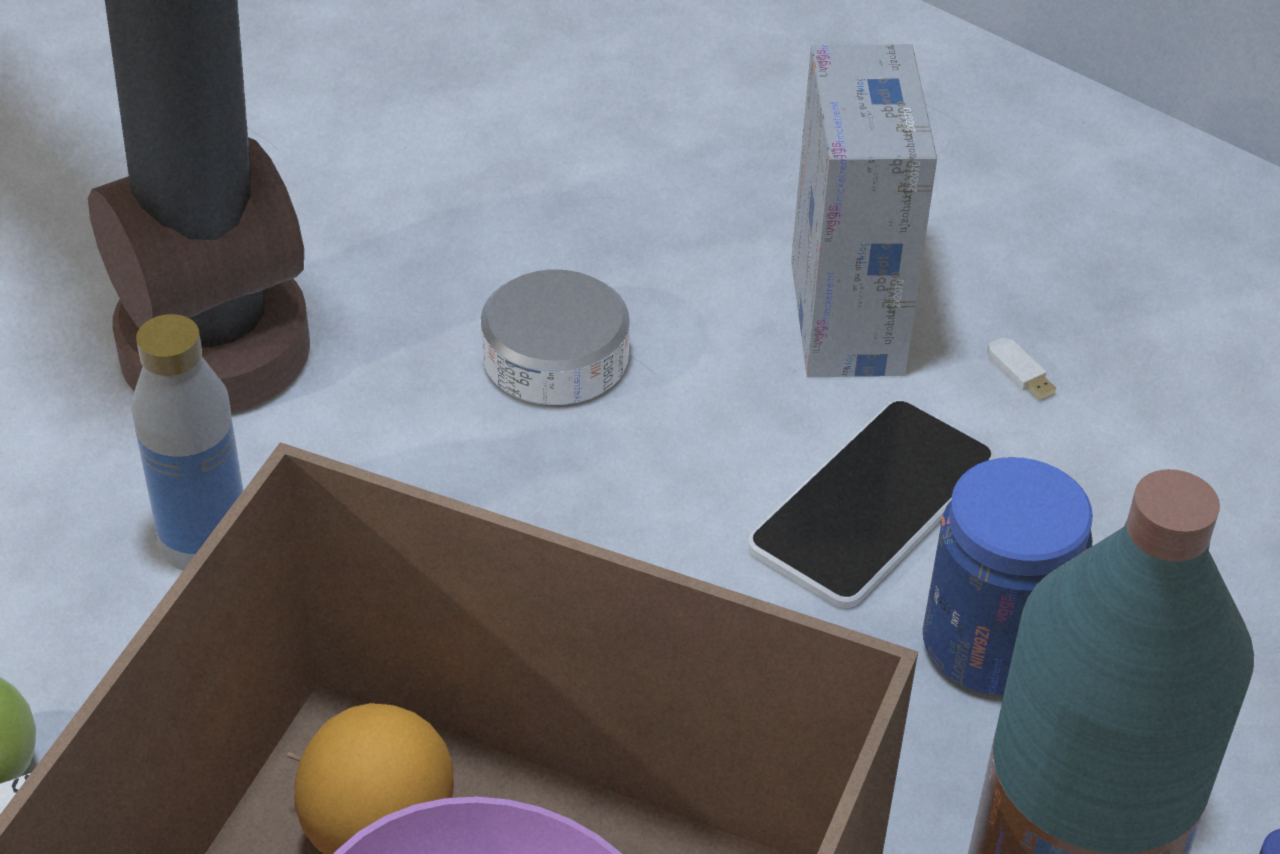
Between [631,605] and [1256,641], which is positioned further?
[1256,641]

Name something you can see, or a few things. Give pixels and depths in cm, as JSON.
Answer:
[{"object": "jar", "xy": [998, 563], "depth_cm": 103.3}, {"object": "bottle", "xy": [183, 437], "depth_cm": 107.7}]

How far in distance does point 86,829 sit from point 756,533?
40.8cm

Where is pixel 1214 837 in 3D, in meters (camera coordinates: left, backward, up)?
(-0.275, -1.045, -0.196)

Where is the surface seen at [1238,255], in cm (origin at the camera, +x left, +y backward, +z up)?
(-36.9, -134.6, 10.6)

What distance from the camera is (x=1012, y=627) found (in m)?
1.06

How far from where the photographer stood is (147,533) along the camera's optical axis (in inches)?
45.96

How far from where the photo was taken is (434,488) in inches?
47.03

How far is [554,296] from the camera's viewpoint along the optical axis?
4.116 feet

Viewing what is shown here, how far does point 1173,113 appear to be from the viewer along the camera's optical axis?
1.44 m

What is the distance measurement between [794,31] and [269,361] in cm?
48.5

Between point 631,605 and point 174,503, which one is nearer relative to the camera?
point 631,605

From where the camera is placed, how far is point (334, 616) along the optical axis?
41.21 inches

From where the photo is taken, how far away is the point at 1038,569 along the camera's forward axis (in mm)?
1032

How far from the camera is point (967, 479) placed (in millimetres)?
1060

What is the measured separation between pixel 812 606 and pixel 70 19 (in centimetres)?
70.4

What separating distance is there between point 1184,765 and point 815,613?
13.42 inches

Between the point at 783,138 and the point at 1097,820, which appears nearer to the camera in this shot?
the point at 1097,820
